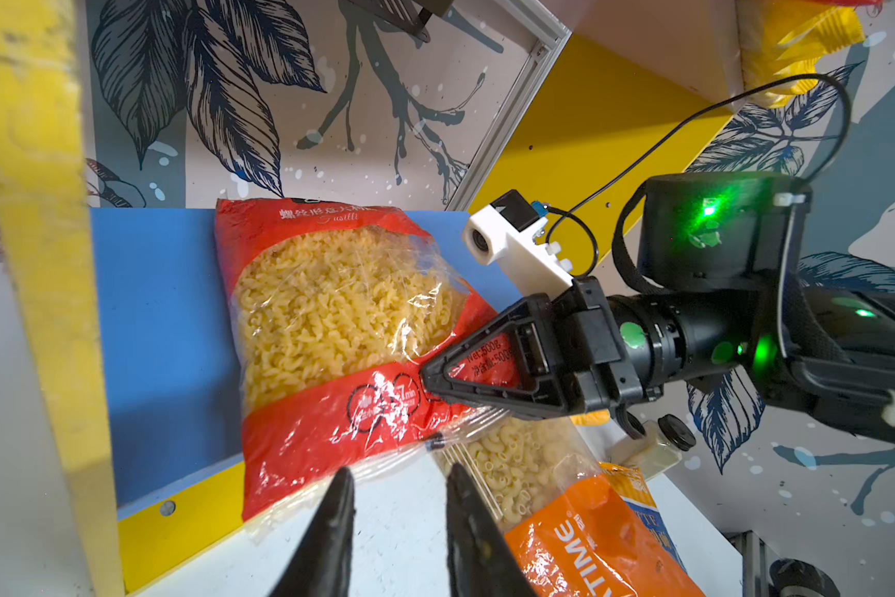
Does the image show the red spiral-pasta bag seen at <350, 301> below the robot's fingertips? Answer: No.
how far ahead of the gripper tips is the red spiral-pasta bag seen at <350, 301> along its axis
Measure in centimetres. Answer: Approx. 12.1 centimetres.
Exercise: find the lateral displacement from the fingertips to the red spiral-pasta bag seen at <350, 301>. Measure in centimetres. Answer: Left 2.6 centimetres.
